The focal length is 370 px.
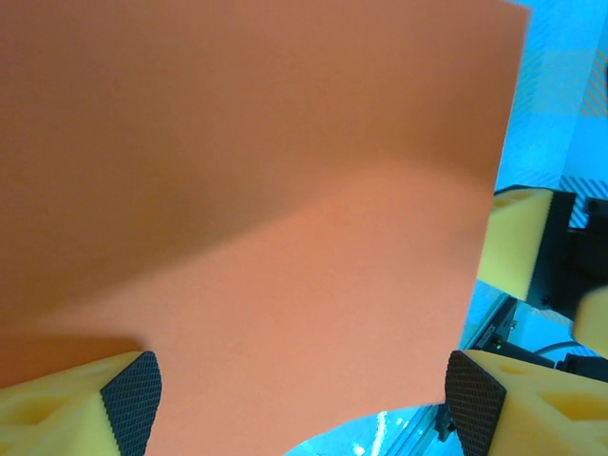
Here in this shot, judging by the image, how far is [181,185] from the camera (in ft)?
0.29

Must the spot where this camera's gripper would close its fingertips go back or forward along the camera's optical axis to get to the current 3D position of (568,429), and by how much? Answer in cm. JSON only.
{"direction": "back", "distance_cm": 3.6}

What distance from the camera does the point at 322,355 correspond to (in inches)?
5.76

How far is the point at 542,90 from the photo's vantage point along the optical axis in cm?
31.3

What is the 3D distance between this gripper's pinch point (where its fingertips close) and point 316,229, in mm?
48

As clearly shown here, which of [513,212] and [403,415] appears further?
[403,415]

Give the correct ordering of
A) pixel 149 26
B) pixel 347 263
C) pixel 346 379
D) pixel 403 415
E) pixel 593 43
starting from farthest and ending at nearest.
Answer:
pixel 593 43 → pixel 403 415 → pixel 346 379 → pixel 347 263 → pixel 149 26

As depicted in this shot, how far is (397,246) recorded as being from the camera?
152 mm

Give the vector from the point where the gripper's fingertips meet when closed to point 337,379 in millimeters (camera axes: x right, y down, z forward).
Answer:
(16, 28, 64)

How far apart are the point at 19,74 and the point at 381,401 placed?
0.18 m

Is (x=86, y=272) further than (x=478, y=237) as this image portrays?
No

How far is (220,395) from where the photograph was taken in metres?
0.12

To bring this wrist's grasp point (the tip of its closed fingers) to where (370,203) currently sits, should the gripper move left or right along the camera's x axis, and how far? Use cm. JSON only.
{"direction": "right", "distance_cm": 2.5}

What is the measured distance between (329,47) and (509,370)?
9.4 cm

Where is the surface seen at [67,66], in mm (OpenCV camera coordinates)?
(-41, -29, 65)

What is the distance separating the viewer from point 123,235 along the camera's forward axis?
0.08 metres

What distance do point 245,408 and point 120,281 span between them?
6.9 cm

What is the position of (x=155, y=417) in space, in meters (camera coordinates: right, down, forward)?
(-0.039, 0.052, 0.101)

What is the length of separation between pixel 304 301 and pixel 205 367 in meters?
0.04

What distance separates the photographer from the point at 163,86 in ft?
0.26

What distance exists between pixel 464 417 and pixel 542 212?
5.22 inches

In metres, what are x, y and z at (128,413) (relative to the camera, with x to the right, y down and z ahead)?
(-0.036, 0.039, 0.079)

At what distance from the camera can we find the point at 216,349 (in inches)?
4.33

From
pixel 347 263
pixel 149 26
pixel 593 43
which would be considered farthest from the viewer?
pixel 593 43

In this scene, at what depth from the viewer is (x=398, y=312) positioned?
16.5 centimetres

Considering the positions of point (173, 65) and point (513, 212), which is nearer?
point (173, 65)

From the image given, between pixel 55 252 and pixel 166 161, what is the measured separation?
1.13 inches
